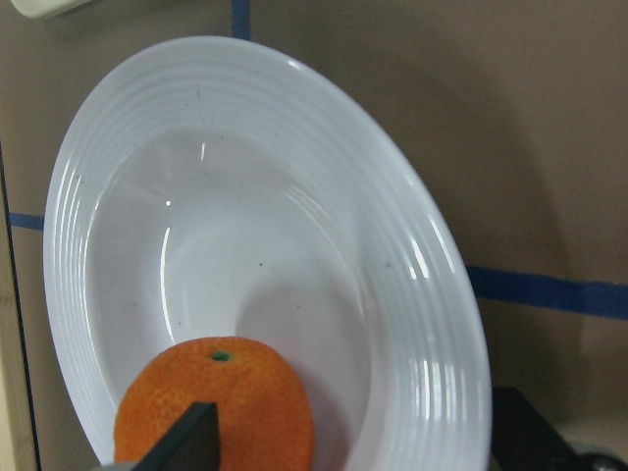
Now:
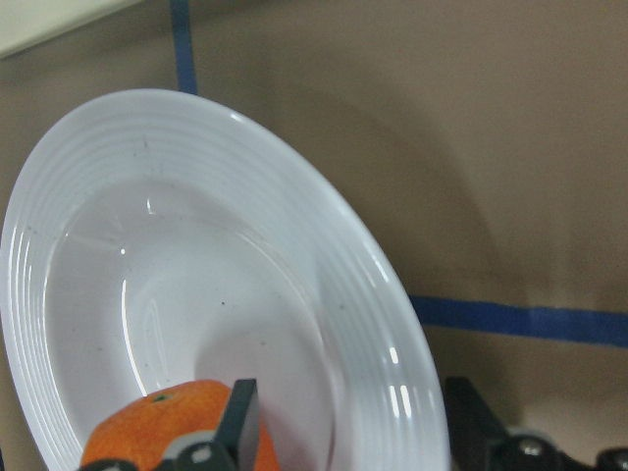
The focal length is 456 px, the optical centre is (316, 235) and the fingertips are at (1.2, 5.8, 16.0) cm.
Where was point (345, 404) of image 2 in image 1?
[381, 366]
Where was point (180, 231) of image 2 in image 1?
[224, 187]
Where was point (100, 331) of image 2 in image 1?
[138, 285]
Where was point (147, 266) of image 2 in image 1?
[189, 222]
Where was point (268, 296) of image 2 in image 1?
[308, 259]
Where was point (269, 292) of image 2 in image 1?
[309, 255]
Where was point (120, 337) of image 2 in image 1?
[156, 293]
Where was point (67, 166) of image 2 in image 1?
[119, 115]
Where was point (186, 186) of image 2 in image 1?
[236, 139]
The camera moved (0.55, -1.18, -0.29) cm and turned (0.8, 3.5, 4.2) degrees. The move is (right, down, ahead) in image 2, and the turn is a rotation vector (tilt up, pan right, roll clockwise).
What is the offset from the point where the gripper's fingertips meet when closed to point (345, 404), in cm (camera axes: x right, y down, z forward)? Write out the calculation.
In image 1: (381, 366)
Lens distortion: small
With the camera's turn undone = (381, 366) rotated by (-0.8, -3.5, -4.2) degrees = (363, 368)
Disparity in y = 368 - 404 = -36 px
Pixels from centre = 368 - 235 = 133 px
Depth = (focal length × move down - pixels from centre × move ahead) / disparity = (456 × (-1.18) - 133 × (-0.29)) / (-36) = (-538.08 - (-38.57)) / (-36) = -499.51 / (-36) = 13.9 cm
Right of the camera = (x - centre x) × depth / focal length = (345 - 316) × 13.9 / 456 = 0.9 cm
Down from the camera = (y - centre y) × depth / focal length = (404 - 235) × 13.9 / 456 = 5.2 cm
From the fingertips = (right, down, depth) - fingertips = (0.9, 5.2, 13.9) - (1.2, 5.8, 16.0) = (-0.3, -0.6, -2.1) cm
Between the fingers? yes
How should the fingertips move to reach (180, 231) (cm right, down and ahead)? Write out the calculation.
In image 1: (224, 187)
Lens distortion: small
With the camera's turn undone = (224, 187) rotated by (-0.8, -3.5, -4.2) degrees = (192, 201)
Disparity in y = 201 - 231 = -30 px
Pixels from centre = 201 - 235 = -34 px
Depth = (focal length × move down - pixels from centre × move ahead) / disparity = (456 × (-1.18) - (-34) × (-0.29)) / (-30) = (-538.08 - 9.86) / (-30) = -547.94 / (-30) = 18.3 cm
Right of the camera = (x - centre x) × depth / focal length = (180 - 316) × 18.3 / 456 = -5.5 cm
Down from the camera = (y - centre y) × depth / focal length = (231 - 235) × 18.3 / 456 = -0.2 cm
From the fingertips = (right, down, depth) - fingertips = (-5.5, -0.2, 18.3) - (1.2, 5.8, 16.0) = (-6.7, -6.0, 2.3) cm
Between the fingers? no
